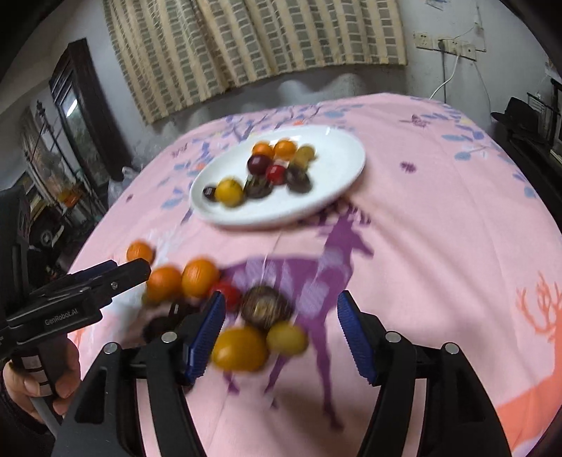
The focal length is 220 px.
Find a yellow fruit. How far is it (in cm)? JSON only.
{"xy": [239, 348], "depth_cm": 13.1}
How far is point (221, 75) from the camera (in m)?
0.71
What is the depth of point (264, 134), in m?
0.38
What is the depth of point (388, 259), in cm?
17.8
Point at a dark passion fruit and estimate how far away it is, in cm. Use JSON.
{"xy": [265, 308], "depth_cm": 16.1}
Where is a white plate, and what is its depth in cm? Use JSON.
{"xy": [337, 165], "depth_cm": 28.6}
